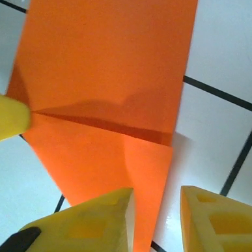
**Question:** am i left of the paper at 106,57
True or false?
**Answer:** False

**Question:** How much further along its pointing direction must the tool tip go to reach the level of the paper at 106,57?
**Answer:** 0.108 m

